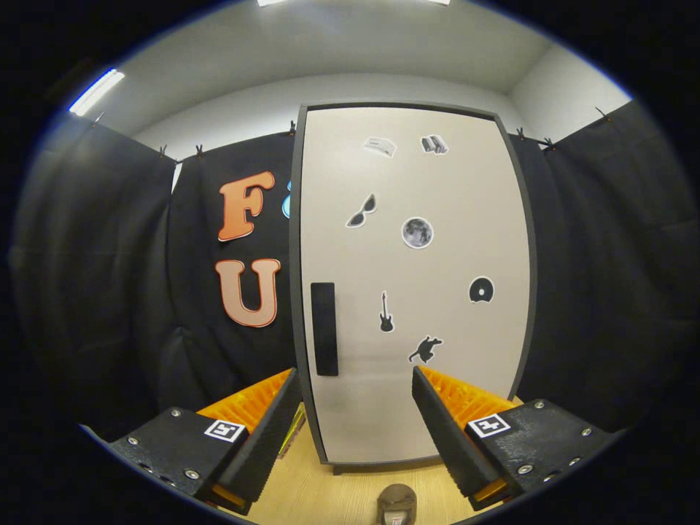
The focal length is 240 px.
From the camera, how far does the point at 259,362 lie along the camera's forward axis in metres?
0.53

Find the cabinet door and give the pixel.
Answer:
(386, 404)

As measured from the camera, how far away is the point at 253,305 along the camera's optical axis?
54.7 centimetres

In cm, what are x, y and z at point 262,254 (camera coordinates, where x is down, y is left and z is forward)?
(-2.5, 21.3, 55.3)

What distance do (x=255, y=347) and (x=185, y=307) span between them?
257 millimetres

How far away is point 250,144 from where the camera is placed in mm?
578

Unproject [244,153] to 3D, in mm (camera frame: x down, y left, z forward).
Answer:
(-365, 304, 577)

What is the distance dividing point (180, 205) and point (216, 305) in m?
0.38

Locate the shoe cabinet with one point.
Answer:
[415,285]

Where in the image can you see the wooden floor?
(317, 488)

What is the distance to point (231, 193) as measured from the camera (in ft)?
1.84

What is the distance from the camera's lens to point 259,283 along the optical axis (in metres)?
0.55

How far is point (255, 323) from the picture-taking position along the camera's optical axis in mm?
538

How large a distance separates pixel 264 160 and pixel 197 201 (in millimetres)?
239

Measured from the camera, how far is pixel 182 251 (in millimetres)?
579

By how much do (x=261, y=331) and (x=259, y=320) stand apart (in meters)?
0.03

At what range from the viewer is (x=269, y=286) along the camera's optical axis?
0.54 m
